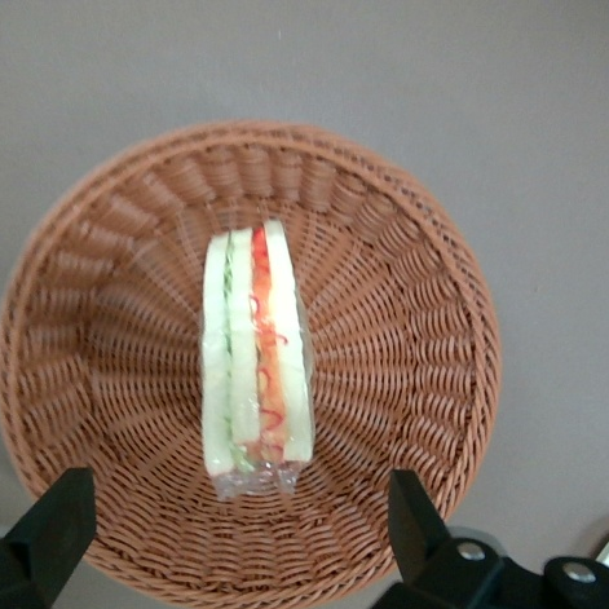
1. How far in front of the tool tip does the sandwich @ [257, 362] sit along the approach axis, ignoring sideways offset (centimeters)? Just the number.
7.7
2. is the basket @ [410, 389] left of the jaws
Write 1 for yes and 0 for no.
0
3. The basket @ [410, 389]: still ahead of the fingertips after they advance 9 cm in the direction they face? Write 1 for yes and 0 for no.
1
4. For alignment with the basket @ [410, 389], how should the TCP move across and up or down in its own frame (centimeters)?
right: 9.9, down: 2.5
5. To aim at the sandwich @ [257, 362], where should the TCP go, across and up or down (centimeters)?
right: 0.1, up: 1.8
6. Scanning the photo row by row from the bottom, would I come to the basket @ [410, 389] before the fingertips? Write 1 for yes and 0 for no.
0
